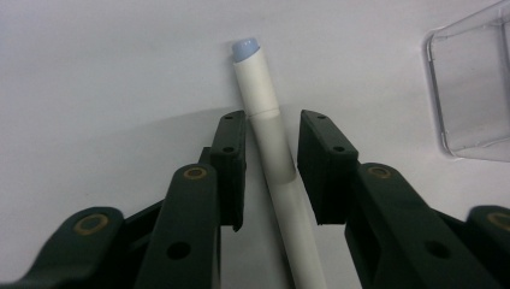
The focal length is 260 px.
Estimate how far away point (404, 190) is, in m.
0.065
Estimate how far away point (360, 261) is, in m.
0.068
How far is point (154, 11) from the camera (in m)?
0.105
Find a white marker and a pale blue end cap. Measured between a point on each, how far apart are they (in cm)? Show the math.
White marker: at (250, 65), depth ≈ 9.4 cm
Pale blue end cap: at (244, 47), depth ≈ 9.3 cm
Gap in the image plane ≈ 0.7 cm
Depth gap = 9.4 - 9.3 = 0.1 cm
Straight-line distance = √(gap in the image plane² + depth gap²) = √(0.7² + 0.1²) = 0.7 cm
